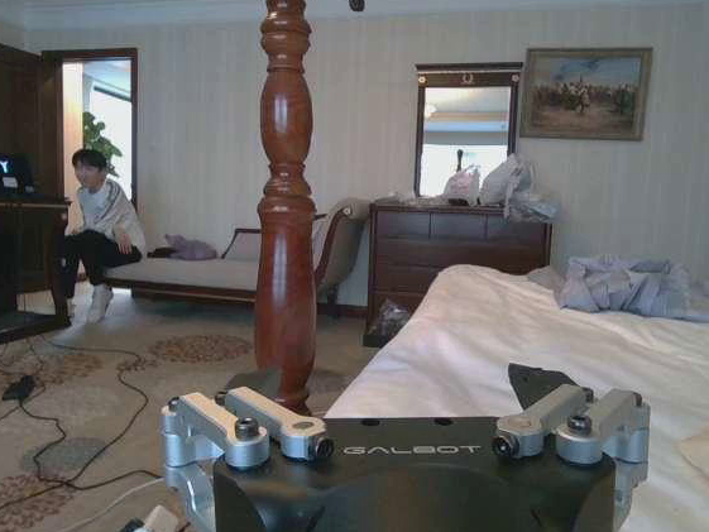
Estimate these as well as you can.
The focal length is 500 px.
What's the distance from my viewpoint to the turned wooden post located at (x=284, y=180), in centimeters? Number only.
75.7
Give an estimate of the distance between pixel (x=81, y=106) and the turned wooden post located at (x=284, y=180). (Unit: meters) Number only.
4.761
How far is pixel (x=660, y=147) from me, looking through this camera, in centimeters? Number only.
327.8
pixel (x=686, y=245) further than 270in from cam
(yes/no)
no
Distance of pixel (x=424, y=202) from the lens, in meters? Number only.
3.274
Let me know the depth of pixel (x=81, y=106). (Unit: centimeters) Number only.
463.2
